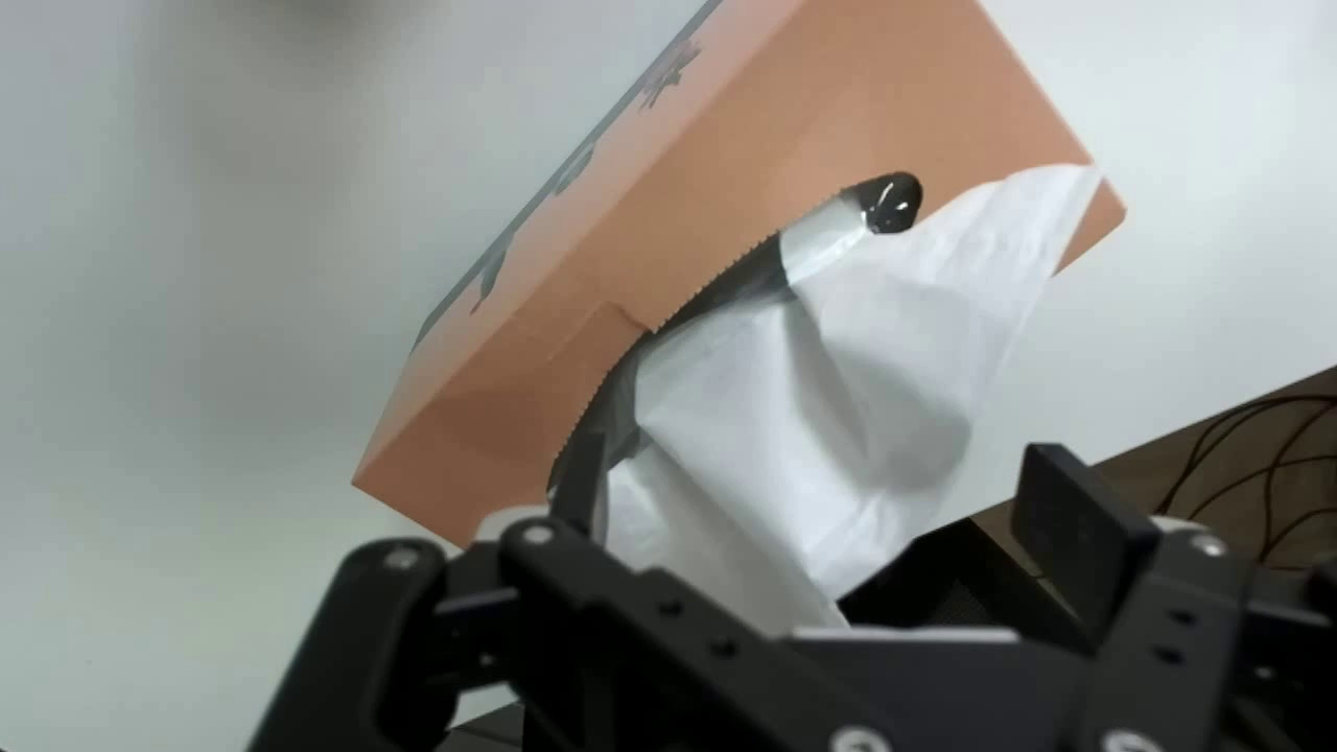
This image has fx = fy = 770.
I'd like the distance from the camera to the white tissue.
18.4 cm
